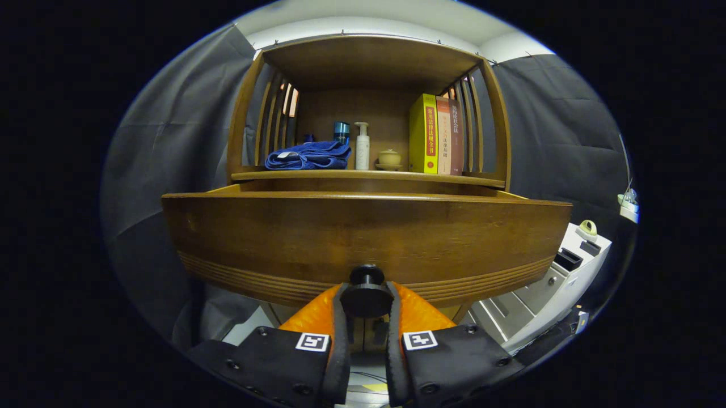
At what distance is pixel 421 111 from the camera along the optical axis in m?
0.467

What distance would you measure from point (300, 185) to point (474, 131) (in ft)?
1.587

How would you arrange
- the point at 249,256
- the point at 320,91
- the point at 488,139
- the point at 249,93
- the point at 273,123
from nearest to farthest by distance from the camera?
the point at 249,256 < the point at 249,93 < the point at 273,123 < the point at 320,91 < the point at 488,139

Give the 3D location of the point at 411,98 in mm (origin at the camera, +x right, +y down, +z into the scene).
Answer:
(171, -511, 592)

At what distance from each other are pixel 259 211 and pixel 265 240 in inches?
1.25

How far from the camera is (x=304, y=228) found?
149 millimetres

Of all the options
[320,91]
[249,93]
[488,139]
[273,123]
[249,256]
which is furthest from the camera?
[488,139]

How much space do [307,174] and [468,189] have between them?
32.2 centimetres

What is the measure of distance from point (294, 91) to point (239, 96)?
1.208 ft

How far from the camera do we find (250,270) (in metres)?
0.163

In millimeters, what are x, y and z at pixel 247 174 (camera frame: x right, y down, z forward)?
(-237, -84, 301)

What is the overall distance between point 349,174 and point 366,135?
1.185 ft

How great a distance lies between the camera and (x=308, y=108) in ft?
2.014

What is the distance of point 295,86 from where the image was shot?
0.503 metres

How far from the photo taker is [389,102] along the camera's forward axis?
1.979ft

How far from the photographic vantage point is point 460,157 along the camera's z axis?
470mm

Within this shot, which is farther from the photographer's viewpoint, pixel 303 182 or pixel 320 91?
pixel 320 91

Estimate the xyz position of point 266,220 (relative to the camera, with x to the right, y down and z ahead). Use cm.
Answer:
(-8.9, 0.9, 14.7)

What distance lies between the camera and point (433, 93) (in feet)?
1.845

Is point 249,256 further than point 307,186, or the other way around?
point 307,186

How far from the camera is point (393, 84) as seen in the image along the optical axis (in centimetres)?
53.3

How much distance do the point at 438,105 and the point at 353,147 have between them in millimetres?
339

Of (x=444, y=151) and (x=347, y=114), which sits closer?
(x=444, y=151)
